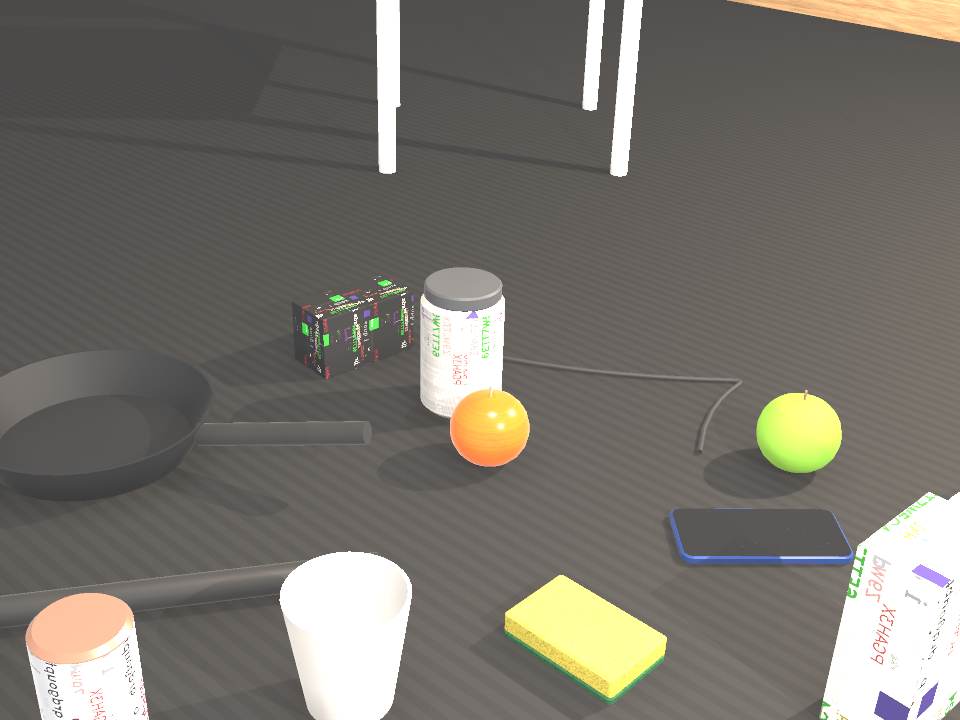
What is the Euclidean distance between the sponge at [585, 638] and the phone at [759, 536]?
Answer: ~23.0 centimetres
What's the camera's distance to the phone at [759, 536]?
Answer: ~102.5 centimetres
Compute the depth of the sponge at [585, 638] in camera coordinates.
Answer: ~87.9 centimetres
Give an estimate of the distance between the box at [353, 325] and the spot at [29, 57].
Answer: ~157.5 centimetres
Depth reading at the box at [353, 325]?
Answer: ~126.7 centimetres
